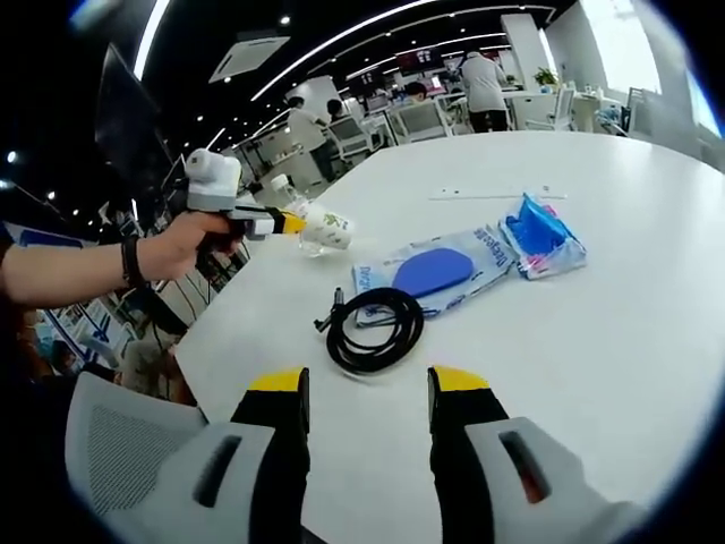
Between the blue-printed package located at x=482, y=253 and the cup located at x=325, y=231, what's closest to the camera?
The blue-printed package.
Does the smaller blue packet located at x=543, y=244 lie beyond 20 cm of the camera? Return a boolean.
True
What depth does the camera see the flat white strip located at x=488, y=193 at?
41.7 cm.
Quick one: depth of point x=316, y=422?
20.8 cm.
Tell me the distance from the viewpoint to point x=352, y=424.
19.6 cm.
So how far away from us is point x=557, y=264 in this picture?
21.8 cm.
